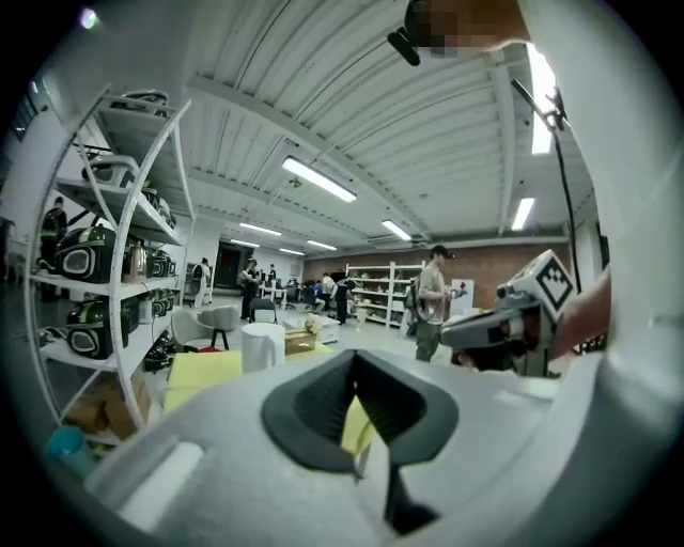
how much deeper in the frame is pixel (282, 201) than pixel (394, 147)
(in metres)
1.54 metres

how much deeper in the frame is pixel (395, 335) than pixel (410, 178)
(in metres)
1.51 metres

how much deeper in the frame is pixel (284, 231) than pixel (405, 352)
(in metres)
2.31 metres

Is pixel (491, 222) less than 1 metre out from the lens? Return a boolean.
false

